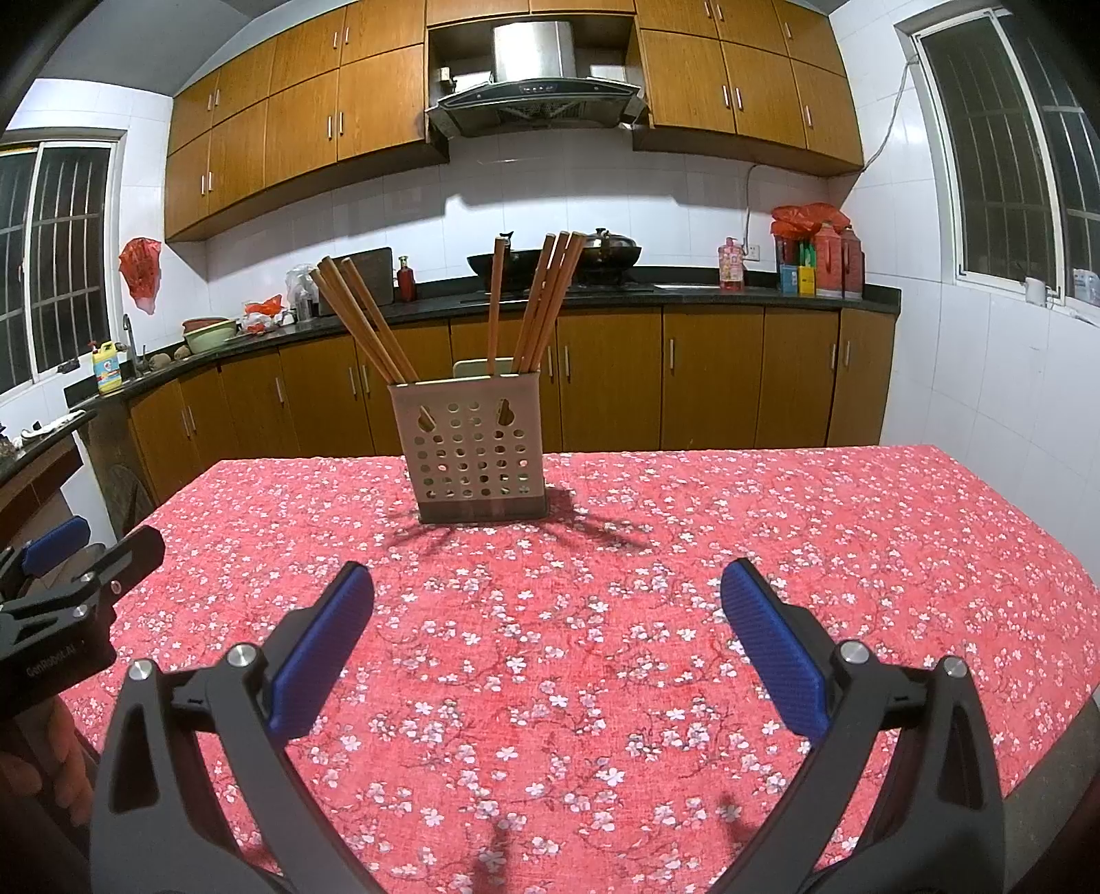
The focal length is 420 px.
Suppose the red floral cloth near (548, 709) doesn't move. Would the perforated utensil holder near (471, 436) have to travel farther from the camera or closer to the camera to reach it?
closer
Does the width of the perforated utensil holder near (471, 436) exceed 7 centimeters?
yep
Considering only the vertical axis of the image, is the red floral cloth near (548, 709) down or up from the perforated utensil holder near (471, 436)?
down
